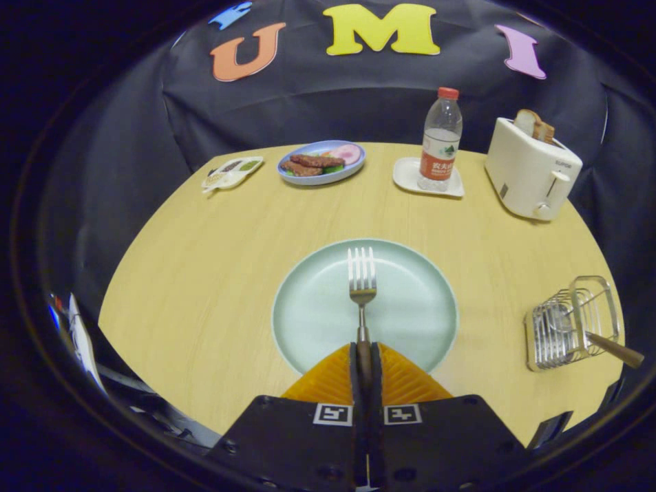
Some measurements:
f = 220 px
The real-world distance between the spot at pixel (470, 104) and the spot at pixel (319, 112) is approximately 50.0cm.
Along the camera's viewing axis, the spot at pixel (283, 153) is 62.0cm out.
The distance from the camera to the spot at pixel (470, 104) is 44.2cm.
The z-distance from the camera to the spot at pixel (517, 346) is 16.6cm.
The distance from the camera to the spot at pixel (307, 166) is 46.7cm.
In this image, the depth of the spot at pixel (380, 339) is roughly 22.1cm.
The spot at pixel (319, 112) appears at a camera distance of 61.8cm.
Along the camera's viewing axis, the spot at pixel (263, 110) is 63.5cm out.
